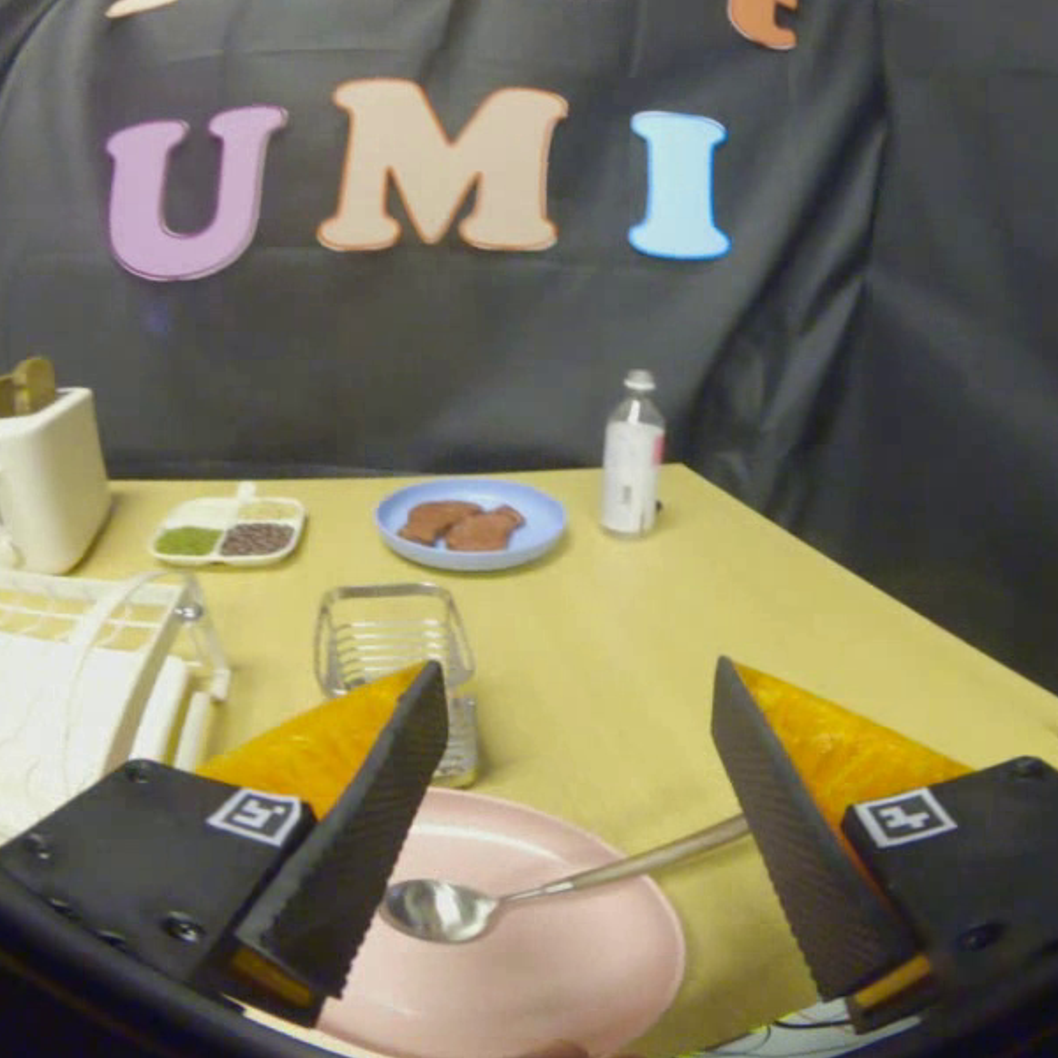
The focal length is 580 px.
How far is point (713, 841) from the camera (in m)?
0.204
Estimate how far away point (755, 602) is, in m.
0.496
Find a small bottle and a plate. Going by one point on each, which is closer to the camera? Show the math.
Small bottle: pixel (633, 427), depth ≈ 60.7 cm
Plate: pixel (492, 494), depth ≈ 68.3 cm
Depths: 60.7 < 68.3
Closer to the camera: small bottle
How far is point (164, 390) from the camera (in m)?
0.698
